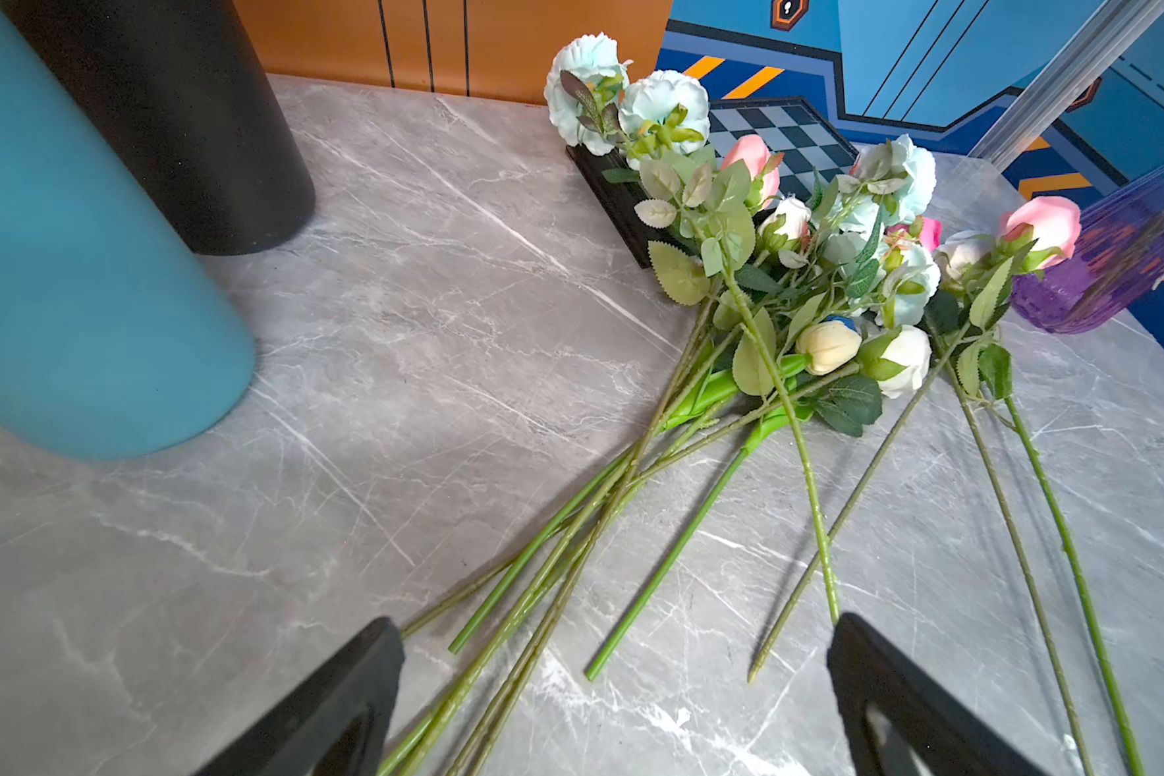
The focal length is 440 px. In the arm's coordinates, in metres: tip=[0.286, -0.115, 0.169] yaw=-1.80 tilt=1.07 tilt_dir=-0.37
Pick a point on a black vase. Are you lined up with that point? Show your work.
Black vase: pixel (160, 70)
Going straight down, the gripper lands at: (540, 674)
Error right in the picture ~ -0.216 m
Error up in the picture ~ 0.226 m
Picture right, in the arm's axes = (cos(yaw), sin(yaw)) = (cos(-1.80), sin(-1.80)) = (-0.227, -0.974)
Picture up, in the arm's axes = (-sin(yaw), cos(yaw)) = (0.974, -0.227)
Move = error right * picture right + error up * picture up = -0.216 * (-0.227, -0.974) + 0.226 * (0.974, -0.227) = (0.269, 0.159) m
New position = tip + move = (0.286, -0.115) + (0.269, 0.159) = (0.555, 0.044) m
Length of the move = sqrt(0.269**2 + 0.159**2) = 0.312 m
Lined up (within 0.02 m)? 0.312 >= 0.02, so no
